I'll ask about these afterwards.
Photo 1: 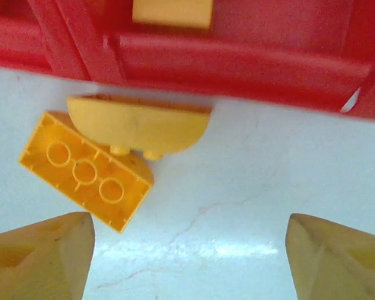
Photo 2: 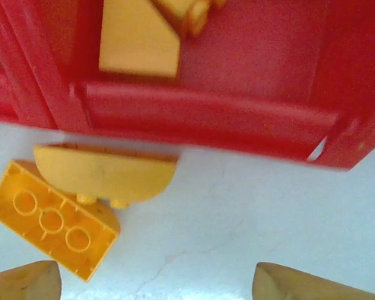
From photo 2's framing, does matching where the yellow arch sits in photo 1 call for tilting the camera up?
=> no
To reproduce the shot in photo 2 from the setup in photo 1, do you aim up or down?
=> up
